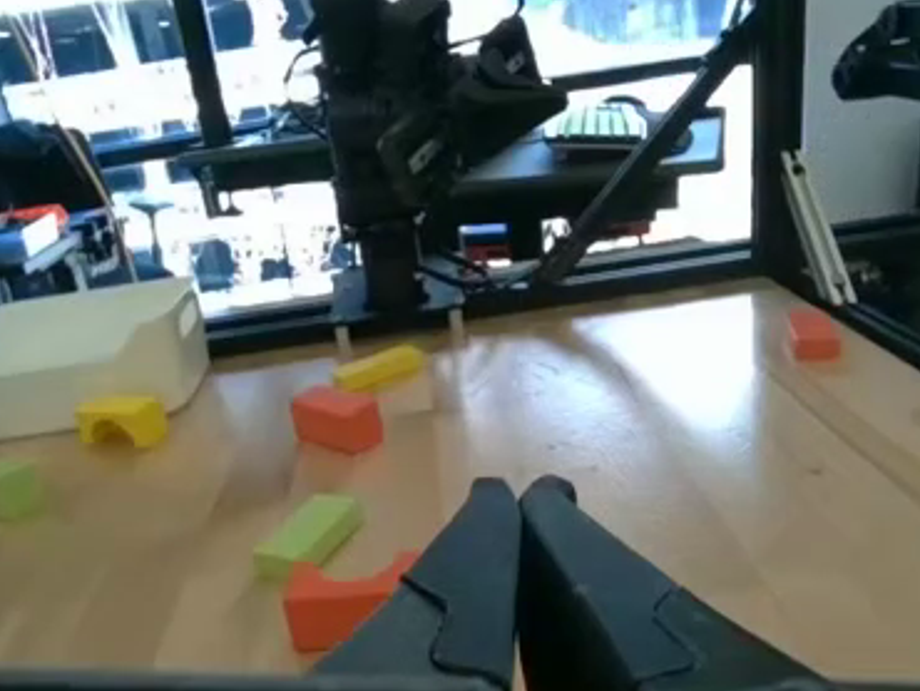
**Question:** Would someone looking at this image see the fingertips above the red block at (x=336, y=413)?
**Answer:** no

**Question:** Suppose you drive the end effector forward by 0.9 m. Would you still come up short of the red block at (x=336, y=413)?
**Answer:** no

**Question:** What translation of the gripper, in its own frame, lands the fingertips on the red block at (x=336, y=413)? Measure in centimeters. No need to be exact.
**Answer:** left by 8, then down by 15, then forward by 41

